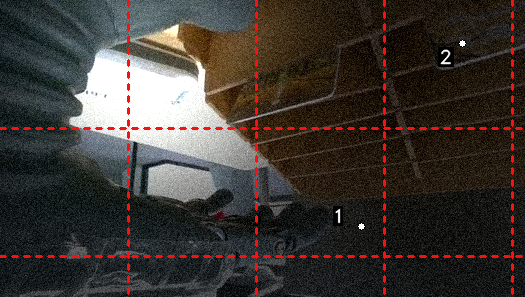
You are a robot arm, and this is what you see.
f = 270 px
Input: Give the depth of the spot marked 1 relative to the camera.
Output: 308 millimetres
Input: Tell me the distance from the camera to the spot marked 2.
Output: 86 millimetres
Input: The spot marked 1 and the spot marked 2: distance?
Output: 258 millimetres
